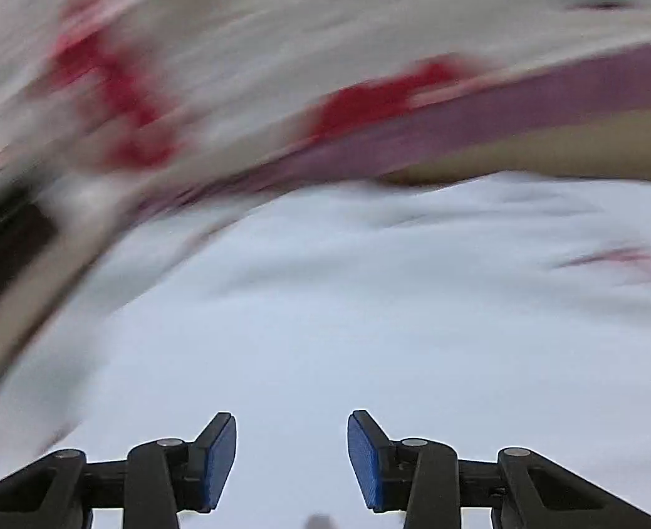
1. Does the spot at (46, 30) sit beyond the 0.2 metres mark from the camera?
Yes.
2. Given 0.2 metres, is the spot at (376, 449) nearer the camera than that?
Yes.
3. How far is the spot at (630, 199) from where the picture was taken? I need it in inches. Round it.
12 inches, roughly.
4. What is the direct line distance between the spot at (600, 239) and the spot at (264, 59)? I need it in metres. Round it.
That's roughly 0.31 metres.
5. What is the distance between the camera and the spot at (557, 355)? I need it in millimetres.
216 millimetres from the camera.
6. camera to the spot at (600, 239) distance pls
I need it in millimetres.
Estimated at 286 millimetres.
